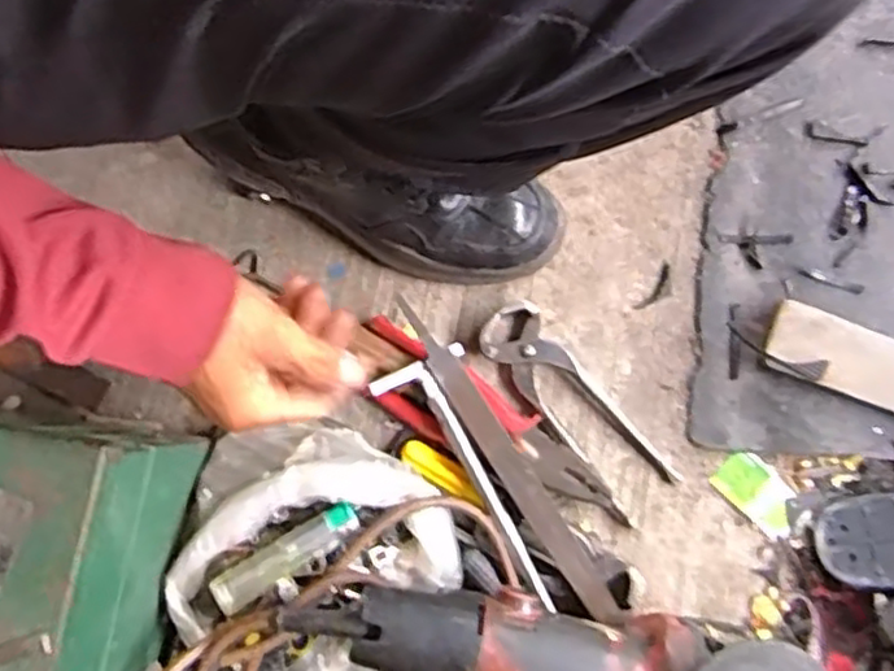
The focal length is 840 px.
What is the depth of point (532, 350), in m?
0.534
